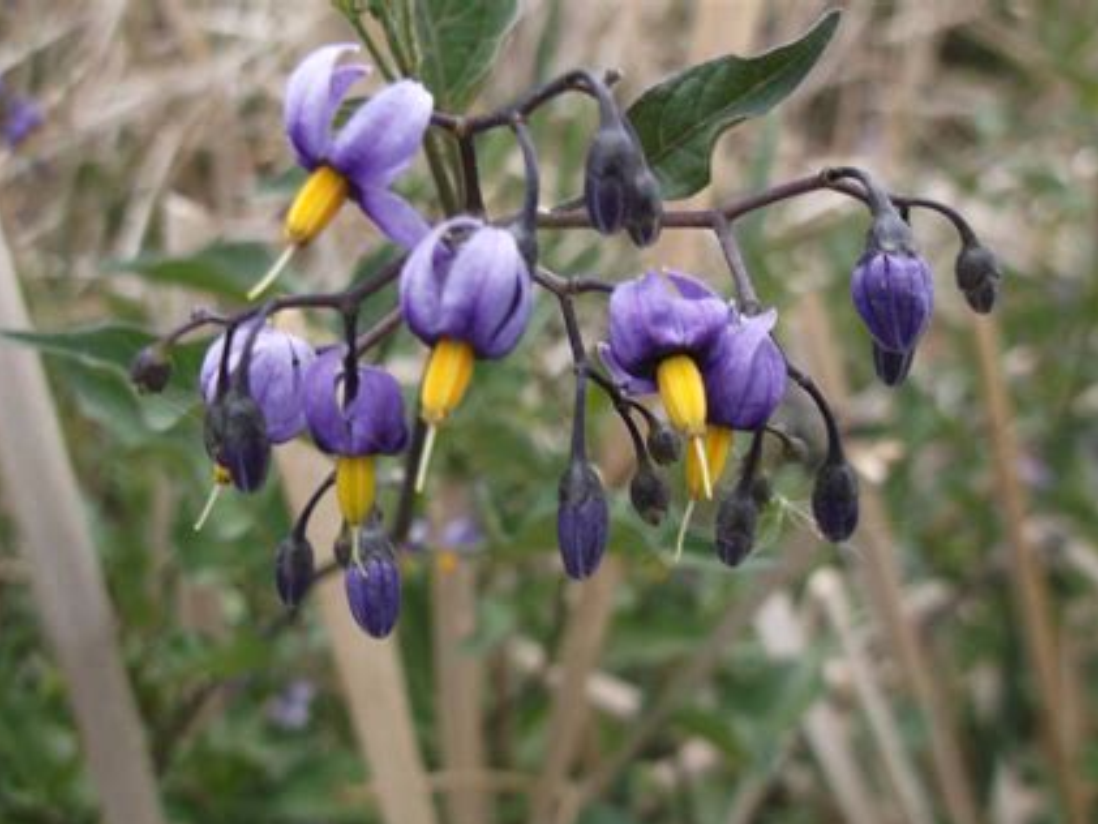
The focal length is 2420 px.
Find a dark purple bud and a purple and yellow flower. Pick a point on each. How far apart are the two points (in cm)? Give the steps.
Dark purple bud: pixel (893, 285), depth ≈ 16.0 cm
Purple and yellow flower: pixel (462, 309), depth ≈ 14.8 cm
Offset across the image ≈ 2.8 cm
Depth offset = 16.0 - 14.8 = 1.2 cm
Straight-line distance = √(offset across the image² + depth offset²) = √(2.8² + 1.2²) = 3.0 cm
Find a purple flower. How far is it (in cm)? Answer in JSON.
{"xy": [358, 139], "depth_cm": 15.4}
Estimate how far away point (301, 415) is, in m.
0.164
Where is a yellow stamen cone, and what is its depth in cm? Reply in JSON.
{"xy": [442, 392], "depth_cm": 15.1}
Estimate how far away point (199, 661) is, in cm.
21.5
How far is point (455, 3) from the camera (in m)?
0.166
